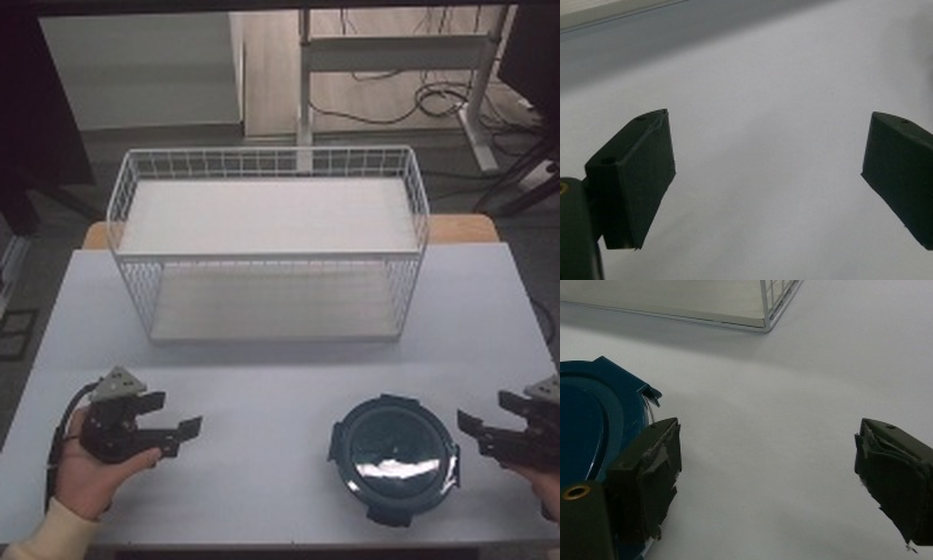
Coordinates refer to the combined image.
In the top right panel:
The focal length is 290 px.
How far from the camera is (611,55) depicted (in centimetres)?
18.7

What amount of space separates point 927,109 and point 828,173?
118 mm

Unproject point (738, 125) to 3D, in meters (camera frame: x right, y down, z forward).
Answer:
(-0.005, -0.009, 0.184)

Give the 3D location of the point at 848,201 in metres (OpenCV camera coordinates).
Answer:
(0.063, 0.038, 0.177)

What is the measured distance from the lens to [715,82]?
0.196 m

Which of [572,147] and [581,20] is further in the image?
[581,20]

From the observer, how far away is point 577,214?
0.207 feet

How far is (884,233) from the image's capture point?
6.76 inches

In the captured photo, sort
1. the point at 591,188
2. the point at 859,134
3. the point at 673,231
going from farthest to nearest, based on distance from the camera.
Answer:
the point at 859,134
the point at 673,231
the point at 591,188

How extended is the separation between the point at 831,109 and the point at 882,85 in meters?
0.061

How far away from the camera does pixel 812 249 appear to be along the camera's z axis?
0.516ft

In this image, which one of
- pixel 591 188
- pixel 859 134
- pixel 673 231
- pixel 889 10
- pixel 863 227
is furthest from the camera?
pixel 889 10

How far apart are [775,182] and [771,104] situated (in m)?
0.057

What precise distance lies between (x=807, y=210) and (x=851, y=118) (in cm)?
8.2

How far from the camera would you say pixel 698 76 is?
196 millimetres

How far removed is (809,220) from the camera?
0.165 metres

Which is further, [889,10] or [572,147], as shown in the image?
[889,10]

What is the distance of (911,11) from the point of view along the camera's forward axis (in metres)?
0.297

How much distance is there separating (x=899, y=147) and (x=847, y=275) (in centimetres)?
9.5

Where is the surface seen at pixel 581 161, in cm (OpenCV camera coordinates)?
(-8.6, 1.1, 15.1)

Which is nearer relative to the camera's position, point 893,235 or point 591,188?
point 591,188

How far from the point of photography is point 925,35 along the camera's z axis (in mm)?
284

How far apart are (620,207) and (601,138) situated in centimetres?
9.8
